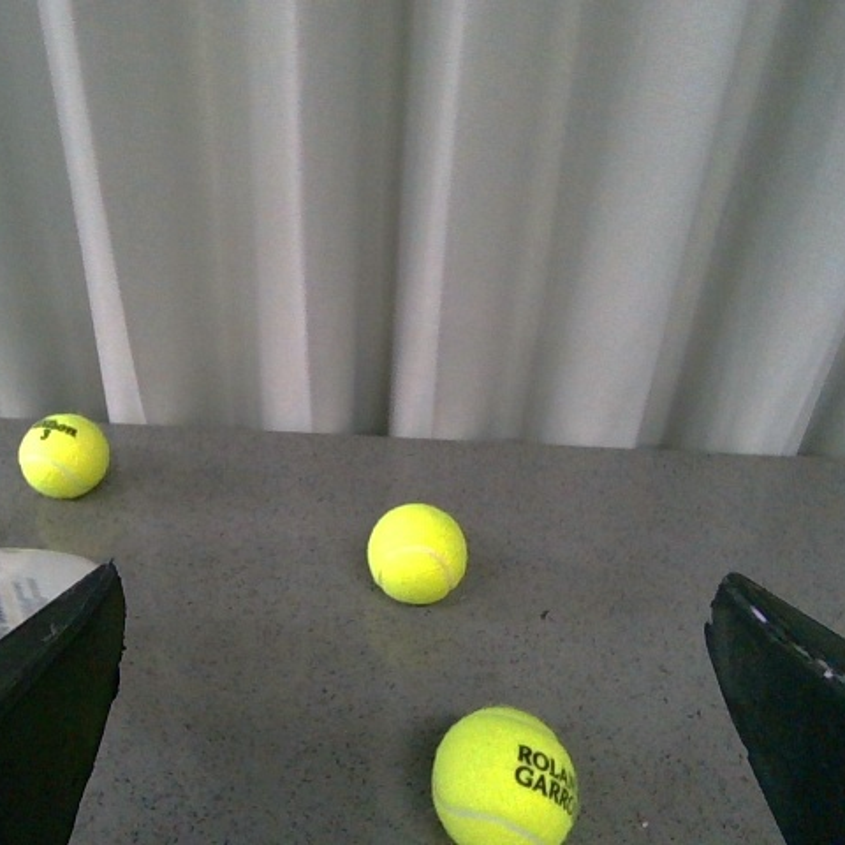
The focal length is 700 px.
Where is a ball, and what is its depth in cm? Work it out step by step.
Pixel: (506, 782)
Opposite edges: (433, 775), (574, 775)
Apparent span = 574 - 433 = 141 px
Actual span: about 6.4 cm
Distance from the camera = focal length * actual span / apparent span = 700 * 6.4 / 141 = 31.8 cm
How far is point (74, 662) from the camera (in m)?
0.084
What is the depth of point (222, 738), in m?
0.389
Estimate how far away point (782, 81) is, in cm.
53.6
